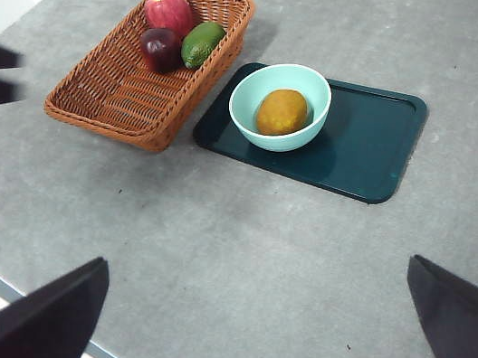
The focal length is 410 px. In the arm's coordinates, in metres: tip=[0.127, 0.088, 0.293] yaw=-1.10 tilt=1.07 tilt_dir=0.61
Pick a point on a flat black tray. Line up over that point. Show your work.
Flat black tray: at (368, 149)
Spot straight below the gripper: below the image
Error right in the image: about 0.072 m
Error up in the image: about 0.269 m
Image right, in the arm's axes = (cos(yaw), sin(yaw)) = (cos(-1.10), sin(-1.10)) = (0.454, -0.891)
Image up, in the arm's axes = (-sin(yaw), cos(yaw)) = (0.891, 0.454)
Move = error right * image right + error up * image up = 0.072 * (0.454, -0.891) + 0.269 * (0.891, 0.454) = (0.272, 0.058) m
New position = tip + move = (0.127, 0.088) + (0.272, 0.058) = (0.399, 0.146) m
Length of the move = sqrt(0.272^2 + 0.058^2) = 0.278 m
Lined up already (within 0.02 m)? 0.278 >= 0.02, so no
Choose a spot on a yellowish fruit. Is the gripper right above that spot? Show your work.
Yellowish fruit: at (281, 111)
Spot straight below the gripper: below the image
Error right in the image: about -0.022 m
Error up in the image: about 0.296 m
Image right, in the arm's axes = (cos(yaw), sin(yaw)) = (cos(-1.10), sin(-1.10)) = (0.454, -0.891)
Image up, in the arm's axes = (-sin(yaw), cos(yaw)) = (0.891, 0.454)
Move = error right * image right + error up * image up = -0.022 * (0.454, -0.891) + 0.296 * (0.891, 0.454) = (0.254, 0.154) m
New position = tip + move = (0.127, 0.088) + (0.254, 0.154) = (0.381, 0.242) m
Length of the move = sqrt(0.254^2 + 0.154^2) = 0.297 m
Lined up (within 0.02 m)? 0.297 >= 0.02, so no
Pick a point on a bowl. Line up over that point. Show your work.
Bowl: at (279, 140)
Spot straight below the gripper: below the image
Error right in the image: about -0.025 m
Error up in the image: about 0.252 m
Image right, in the arm's axes = (cos(yaw), sin(yaw)) = (cos(-1.10), sin(-1.10)) = (0.454, -0.891)
Image up, in the arm's axes = (-sin(yaw), cos(yaw)) = (0.891, 0.454)
Move = error right * image right + error up * image up = -0.025 * (0.454, -0.891) + 0.252 * (0.891, 0.454) = (0.213, 0.137) m
New position = tip + move = (0.127, 0.088) + (0.213, 0.137) = (0.340, 0.225) m
Length of the move = sqrt(0.213^2 + 0.137^2) = 0.253 m
Lined up already (within 0.02 m)? 0.253 >= 0.02, so no
